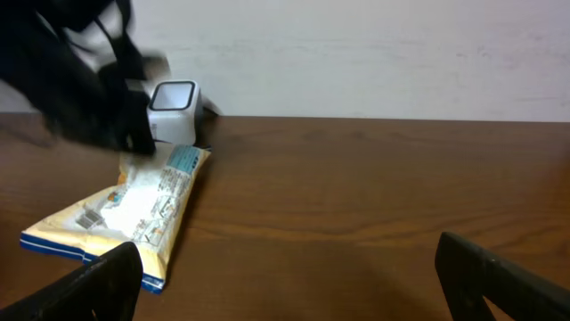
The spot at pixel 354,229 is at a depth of 33.0 centimetres.
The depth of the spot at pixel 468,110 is 57.6 centimetres.
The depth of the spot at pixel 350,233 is 32.4 centimetres.
